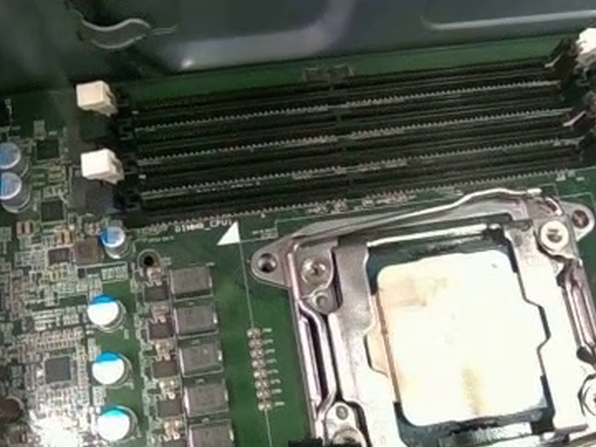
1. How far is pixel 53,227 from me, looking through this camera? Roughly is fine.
Its depth is about 18 cm.
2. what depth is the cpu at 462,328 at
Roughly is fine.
It's about 18 cm away.
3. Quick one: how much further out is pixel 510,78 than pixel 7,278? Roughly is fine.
Roughly 3 cm.
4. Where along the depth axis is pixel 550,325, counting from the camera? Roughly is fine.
Roughly 18 cm.
